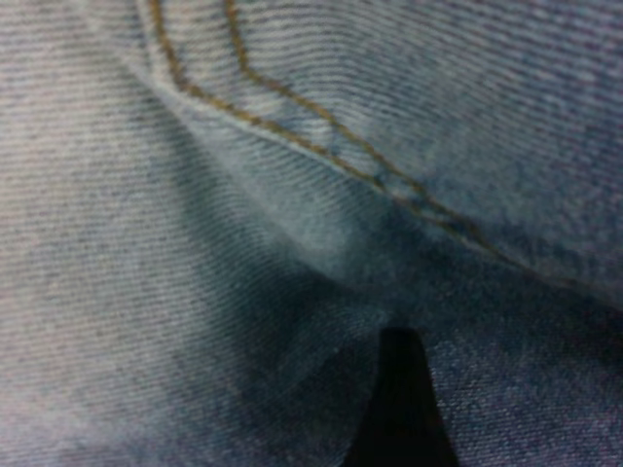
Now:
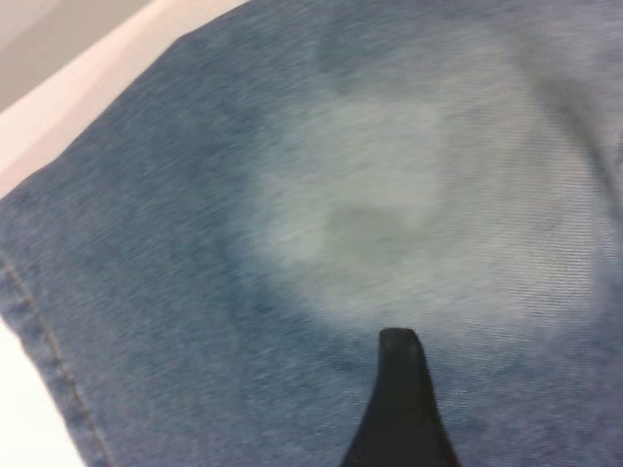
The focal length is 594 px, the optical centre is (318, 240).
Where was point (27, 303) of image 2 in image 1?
out of view
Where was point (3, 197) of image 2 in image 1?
out of view
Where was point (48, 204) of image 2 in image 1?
out of view
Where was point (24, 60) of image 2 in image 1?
out of view
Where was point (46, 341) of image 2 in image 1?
out of view
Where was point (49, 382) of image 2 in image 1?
out of view
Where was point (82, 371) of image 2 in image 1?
out of view
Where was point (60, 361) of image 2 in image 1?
out of view
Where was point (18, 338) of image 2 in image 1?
out of view
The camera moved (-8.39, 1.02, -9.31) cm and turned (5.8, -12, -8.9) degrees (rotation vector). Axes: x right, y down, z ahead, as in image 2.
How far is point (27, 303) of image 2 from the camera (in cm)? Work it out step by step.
Match in image 1: out of view, so can't triangulate
Depth by eye ~ 24.1 cm
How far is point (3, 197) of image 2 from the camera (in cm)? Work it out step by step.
Match in image 1: out of view, so can't triangulate
Depth by eye ~ 23.2 cm
